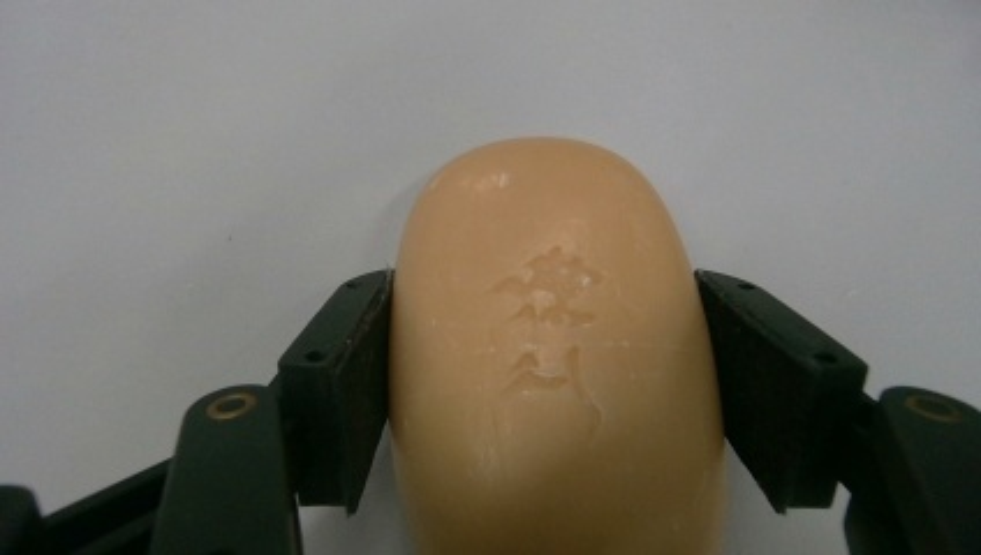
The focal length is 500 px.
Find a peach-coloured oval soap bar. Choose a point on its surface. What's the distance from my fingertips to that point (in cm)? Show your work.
Where the fingertips would meet: pixel (533, 311), depth ≈ 11.4 cm
Peach-coloured oval soap bar: pixel (556, 422), depth ≈ 6.8 cm
Forward = object depth - fingertip depth = 6.8 - 11.4 = -4.6 cm
Right of the fingertips ≈ -0.1 cm
Down from the fingertips ≈ 1.2 cm
Straight-line distance = √(forward² + right² + down²) = √((-4.6)² + (-0.1)² + 1.2²) = 4.8 cm
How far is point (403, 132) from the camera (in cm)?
12.8
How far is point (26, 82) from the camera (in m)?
0.135
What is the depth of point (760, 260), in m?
0.114
